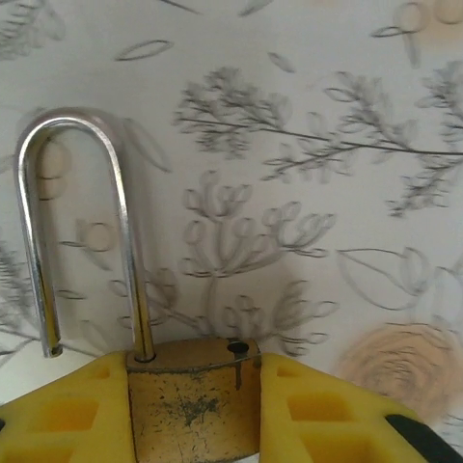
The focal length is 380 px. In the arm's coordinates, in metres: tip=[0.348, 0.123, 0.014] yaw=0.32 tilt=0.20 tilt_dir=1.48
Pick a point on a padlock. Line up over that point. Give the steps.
Padlock: pixel (188, 391)
Where the gripper would land: (193, 374)
Gap right in the picture ~ -0.003 m
Gap up in the picture ~ 0.005 m (measured parallel to the ground, though from here the point appears below the landing spot)
Picture right, in the arm's axes = (cos(yaw), sin(yaw)) = (cos(0.32), sin(0.32)) = (0.949, 0.315)
Picture up, in the arm's axes = (-sin(yaw), cos(yaw)) = (-0.315, 0.949)
Move = gap right * picture right + gap up * picture up = -0.003 * (0.949, 0.315) + 0.005 * (-0.315, 0.949) = (-0.004, 0.004) m
Target = tip + move = (0.348, 0.123) + (-0.004, 0.004) = (0.344, 0.127) m
Distance to move = sqrt((-0.004)**2 + 0.004**2) = 0.006 m
Lined up before the move (within 0.02 m)? 0.006 < 0.02, so yes
